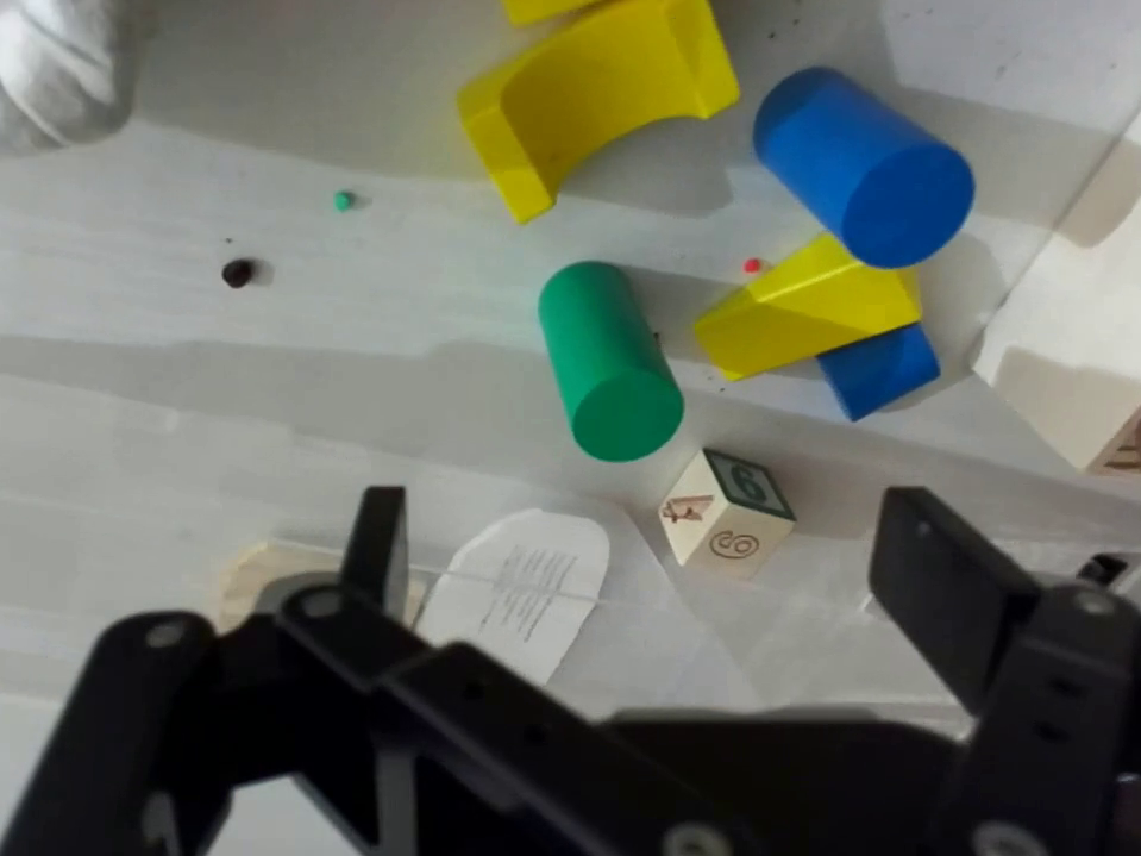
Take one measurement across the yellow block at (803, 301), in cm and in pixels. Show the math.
Real size ≈ 3.1 cm
Edges: (789, 258), (821, 352)
Size in pixels = √((821 - 789)² + (352 - 258)²) = 99 px
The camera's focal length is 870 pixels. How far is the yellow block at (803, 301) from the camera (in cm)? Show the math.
Depth = focal length · real size / size in pixels = 870 · 3.1 / 99 = 27.2 cm
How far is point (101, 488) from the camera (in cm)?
28.8
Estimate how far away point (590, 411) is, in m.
0.215
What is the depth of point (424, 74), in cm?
22.1
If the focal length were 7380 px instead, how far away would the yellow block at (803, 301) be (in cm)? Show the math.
Depth = focal length · real size / size in pixels = 7380 · 3.1 / 99 = 231.1 cm
